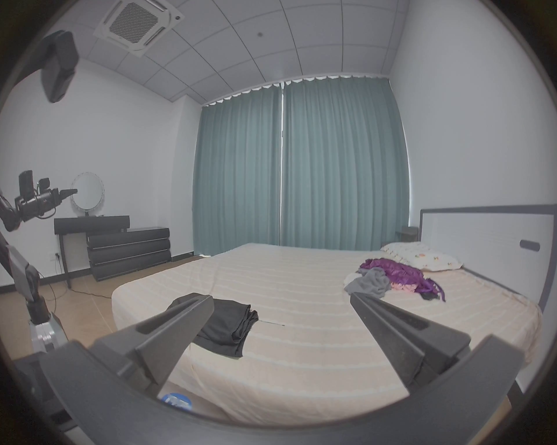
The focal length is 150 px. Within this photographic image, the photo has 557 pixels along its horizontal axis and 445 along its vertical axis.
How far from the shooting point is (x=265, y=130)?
6.547 ft

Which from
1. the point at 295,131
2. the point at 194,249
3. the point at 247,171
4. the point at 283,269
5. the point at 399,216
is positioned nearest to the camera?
the point at 283,269

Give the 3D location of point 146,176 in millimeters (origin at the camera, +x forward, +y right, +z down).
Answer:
(1867, -2113, -739)

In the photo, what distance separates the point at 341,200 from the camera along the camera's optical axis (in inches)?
69.68

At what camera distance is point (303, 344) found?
356 mm

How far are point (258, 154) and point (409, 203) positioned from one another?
6.980ft

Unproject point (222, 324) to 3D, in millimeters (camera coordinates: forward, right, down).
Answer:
(405, -177, 324)

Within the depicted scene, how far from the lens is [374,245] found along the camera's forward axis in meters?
1.70

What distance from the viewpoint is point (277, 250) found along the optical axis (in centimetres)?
149.3

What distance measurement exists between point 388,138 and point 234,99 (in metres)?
2.51

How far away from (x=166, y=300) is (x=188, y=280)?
0.22m

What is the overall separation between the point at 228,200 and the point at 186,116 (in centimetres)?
175.9

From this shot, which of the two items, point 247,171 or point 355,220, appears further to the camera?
point 247,171

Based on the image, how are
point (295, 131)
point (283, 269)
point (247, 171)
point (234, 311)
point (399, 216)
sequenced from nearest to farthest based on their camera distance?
point (234, 311) < point (283, 269) < point (399, 216) < point (295, 131) < point (247, 171)

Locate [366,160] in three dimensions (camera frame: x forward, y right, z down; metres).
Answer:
(1.632, 1.094, -0.776)

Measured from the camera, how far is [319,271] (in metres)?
0.94

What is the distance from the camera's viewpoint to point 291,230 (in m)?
1.97

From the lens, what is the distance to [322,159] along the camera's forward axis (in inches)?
70.69

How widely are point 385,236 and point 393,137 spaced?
129.1 cm

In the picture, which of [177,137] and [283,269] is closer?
[283,269]

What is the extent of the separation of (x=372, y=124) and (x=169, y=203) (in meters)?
3.13

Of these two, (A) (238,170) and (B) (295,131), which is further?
(A) (238,170)

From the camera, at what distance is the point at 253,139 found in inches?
81.24
